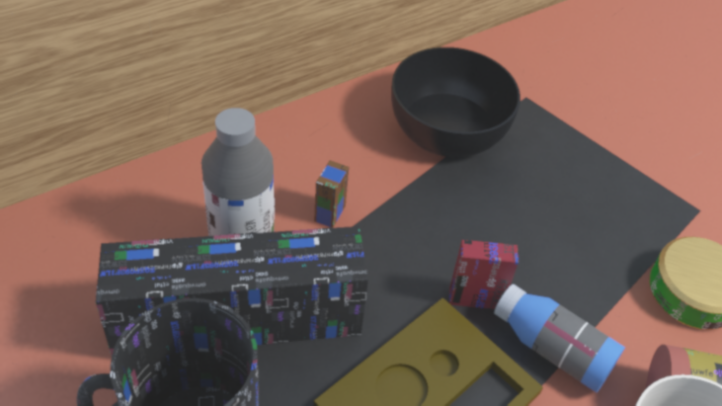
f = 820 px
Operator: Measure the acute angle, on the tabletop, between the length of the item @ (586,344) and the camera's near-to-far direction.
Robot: 55°.
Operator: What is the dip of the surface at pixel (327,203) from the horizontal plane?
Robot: 90°.
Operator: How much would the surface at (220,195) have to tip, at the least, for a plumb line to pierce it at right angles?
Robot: 90°.
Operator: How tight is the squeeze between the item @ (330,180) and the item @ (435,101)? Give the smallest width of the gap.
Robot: 9.2 centimeters.
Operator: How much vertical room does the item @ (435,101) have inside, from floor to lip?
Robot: 5.1 centimeters.
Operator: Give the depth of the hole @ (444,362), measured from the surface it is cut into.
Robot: 0.7 centimeters.
